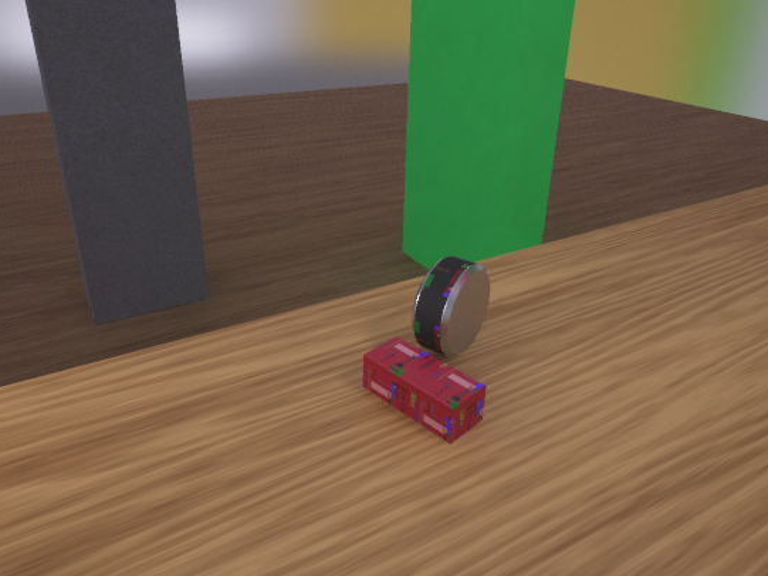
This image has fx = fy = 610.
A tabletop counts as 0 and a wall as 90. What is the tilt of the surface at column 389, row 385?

90°.

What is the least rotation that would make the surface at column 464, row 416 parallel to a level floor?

90°.

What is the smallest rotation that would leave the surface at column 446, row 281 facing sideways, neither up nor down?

58°.

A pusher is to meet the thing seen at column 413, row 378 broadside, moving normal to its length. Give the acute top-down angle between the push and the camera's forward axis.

45°.

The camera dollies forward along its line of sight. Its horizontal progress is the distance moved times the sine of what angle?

62°.

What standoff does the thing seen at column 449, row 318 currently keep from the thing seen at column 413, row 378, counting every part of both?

16 millimeters.

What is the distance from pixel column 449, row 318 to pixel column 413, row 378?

64 millimeters.

